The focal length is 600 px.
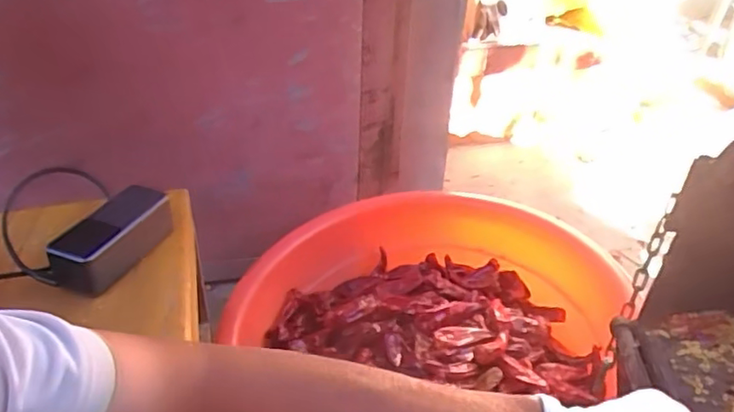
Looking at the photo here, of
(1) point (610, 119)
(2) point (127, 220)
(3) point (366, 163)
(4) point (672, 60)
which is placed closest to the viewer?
(2) point (127, 220)

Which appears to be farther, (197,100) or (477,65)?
(477,65)

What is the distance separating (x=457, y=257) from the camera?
105.2cm

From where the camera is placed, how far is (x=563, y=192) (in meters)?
1.39

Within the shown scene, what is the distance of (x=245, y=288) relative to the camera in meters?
0.89

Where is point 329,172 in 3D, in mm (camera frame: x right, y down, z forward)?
(-67, -61, 1095)

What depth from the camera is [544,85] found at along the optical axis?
1486mm

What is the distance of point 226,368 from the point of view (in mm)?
364

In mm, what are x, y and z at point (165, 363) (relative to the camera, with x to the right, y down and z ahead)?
(-117, 92, 351)

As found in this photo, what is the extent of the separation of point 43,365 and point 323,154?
80.6 cm

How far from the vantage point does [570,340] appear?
0.95 meters

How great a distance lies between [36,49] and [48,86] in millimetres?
55

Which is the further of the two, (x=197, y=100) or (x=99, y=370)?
(x=197, y=100)

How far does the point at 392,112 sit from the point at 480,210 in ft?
0.74

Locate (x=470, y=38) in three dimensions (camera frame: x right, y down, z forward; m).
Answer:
(0.227, -0.368, 1.328)

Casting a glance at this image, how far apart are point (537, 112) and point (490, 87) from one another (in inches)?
7.02

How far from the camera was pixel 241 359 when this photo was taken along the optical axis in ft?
1.23

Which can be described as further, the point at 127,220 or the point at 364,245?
the point at 364,245

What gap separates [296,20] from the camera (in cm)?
91.5

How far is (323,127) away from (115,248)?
51.1cm

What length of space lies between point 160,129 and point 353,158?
332 mm

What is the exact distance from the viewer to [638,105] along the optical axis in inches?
67.36

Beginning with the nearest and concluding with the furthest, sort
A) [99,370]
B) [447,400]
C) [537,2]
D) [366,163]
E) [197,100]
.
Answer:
1. [99,370]
2. [447,400]
3. [197,100]
4. [366,163]
5. [537,2]
